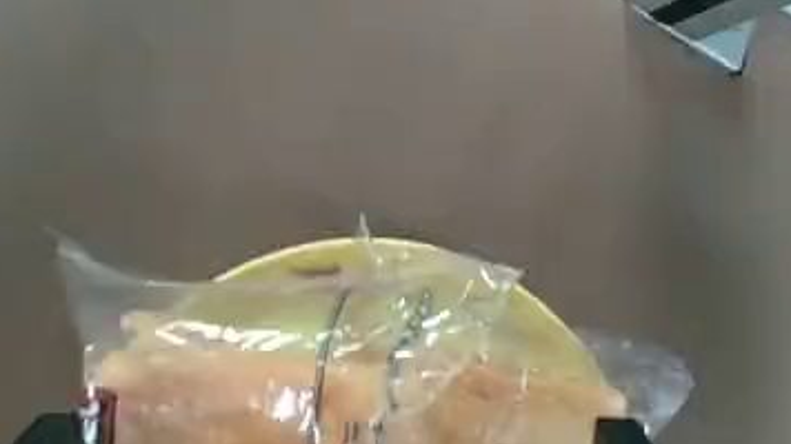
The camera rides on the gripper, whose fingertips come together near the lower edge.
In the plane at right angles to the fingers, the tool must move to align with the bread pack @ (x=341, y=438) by 2 millimeters left and 13 millimeters down.
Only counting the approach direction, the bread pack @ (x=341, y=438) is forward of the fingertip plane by 23 millimeters.
